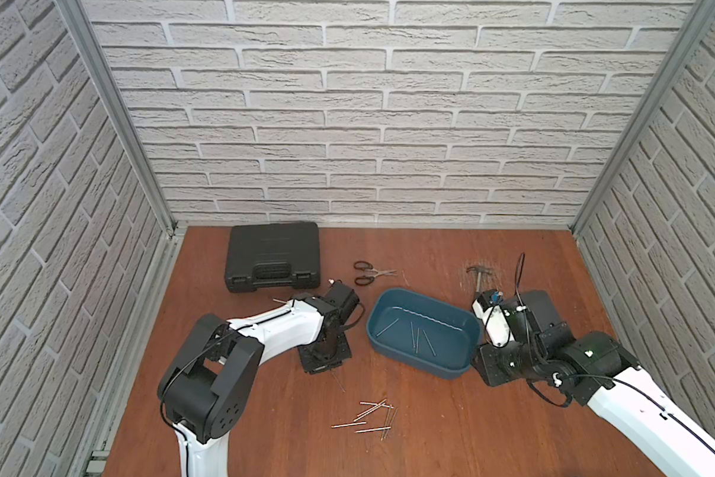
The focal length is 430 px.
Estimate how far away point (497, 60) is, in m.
0.903
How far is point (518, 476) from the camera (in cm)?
82.0
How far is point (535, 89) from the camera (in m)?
0.957
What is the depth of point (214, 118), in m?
1.012
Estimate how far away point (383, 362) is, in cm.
96.3
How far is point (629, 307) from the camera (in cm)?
105.1
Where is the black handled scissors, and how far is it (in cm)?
(364, 265), 114.1 cm
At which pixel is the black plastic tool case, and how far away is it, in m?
(281, 253), 1.106 m
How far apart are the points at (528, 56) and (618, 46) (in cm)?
18.0
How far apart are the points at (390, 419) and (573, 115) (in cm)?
81.1
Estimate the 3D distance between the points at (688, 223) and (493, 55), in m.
0.520
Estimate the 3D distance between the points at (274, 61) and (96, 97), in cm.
39.4
